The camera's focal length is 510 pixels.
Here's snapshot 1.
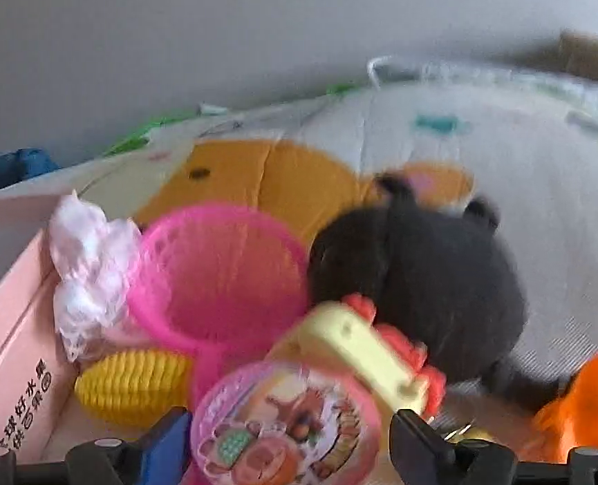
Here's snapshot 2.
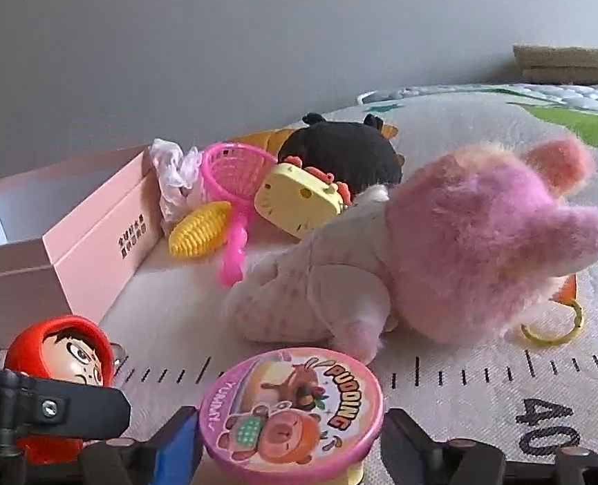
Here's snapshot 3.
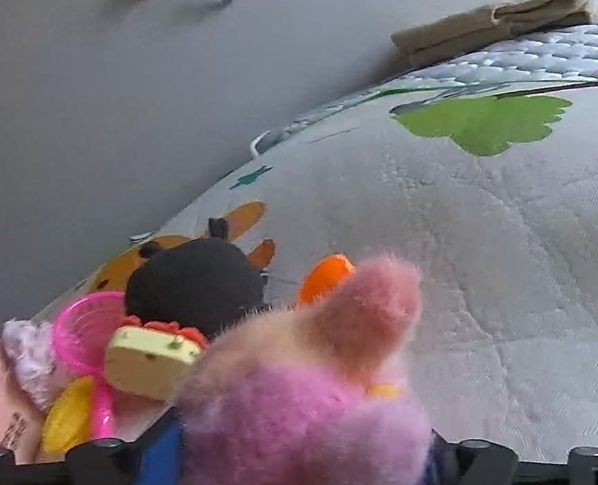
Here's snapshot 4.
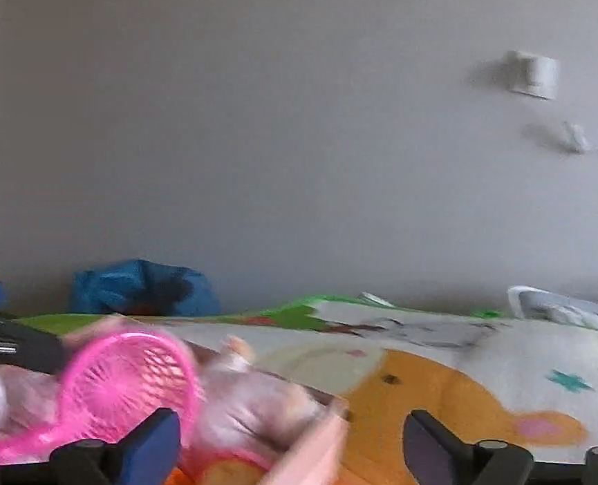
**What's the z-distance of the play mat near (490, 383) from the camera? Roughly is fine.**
42 centimeters

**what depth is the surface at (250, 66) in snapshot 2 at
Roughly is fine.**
108 centimeters

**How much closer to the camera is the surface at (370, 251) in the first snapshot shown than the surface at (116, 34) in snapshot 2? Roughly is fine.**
90 centimeters

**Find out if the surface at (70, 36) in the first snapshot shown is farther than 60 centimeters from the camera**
Yes

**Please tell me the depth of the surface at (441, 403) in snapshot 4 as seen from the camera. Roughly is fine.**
40 centimeters

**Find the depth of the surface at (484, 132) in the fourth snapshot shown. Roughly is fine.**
97 centimeters

